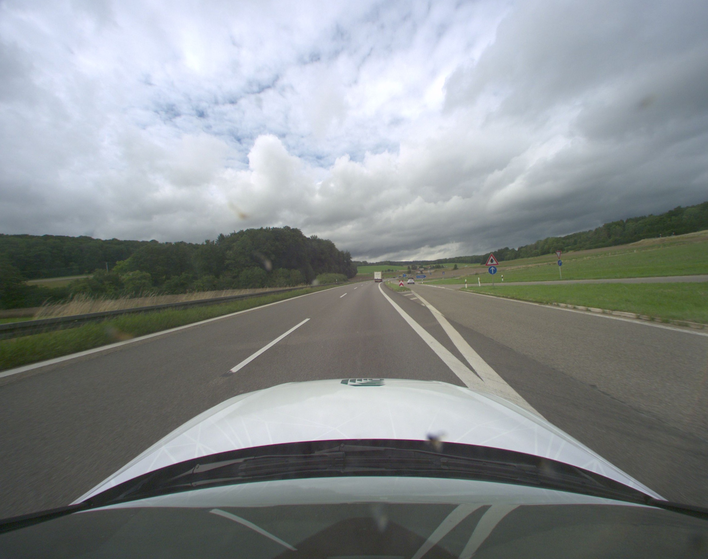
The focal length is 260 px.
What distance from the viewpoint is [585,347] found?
5478 mm

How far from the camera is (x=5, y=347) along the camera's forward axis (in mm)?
4850

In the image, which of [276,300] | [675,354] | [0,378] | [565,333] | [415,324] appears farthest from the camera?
[276,300]

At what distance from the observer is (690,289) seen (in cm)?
1299

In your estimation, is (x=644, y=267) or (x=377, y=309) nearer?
(x=377, y=309)

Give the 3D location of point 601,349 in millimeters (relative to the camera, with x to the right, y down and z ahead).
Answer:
(4784, 1399, 5226)

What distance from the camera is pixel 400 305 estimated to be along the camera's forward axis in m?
14.6

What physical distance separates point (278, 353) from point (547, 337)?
20.6 ft

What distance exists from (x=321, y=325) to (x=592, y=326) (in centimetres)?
798

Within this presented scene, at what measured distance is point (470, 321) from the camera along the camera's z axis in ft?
29.4

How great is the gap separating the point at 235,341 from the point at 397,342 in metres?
4.07

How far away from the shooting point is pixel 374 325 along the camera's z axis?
8832 mm

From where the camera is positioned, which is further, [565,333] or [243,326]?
[243,326]

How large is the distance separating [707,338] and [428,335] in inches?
233

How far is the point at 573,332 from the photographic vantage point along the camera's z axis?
6.78 m

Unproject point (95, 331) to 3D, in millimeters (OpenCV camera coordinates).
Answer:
(-6317, 1273, 6354)

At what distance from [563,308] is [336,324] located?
9.75 meters

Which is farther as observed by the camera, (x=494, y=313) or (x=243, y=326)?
(x=494, y=313)

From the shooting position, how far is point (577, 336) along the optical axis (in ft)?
20.9

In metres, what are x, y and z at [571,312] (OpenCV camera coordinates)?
(8.16, 1.30, 10.19)

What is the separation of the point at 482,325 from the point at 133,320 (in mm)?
10187

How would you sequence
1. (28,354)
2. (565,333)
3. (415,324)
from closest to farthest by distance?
(28,354), (565,333), (415,324)

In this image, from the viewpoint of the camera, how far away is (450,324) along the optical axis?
857 centimetres
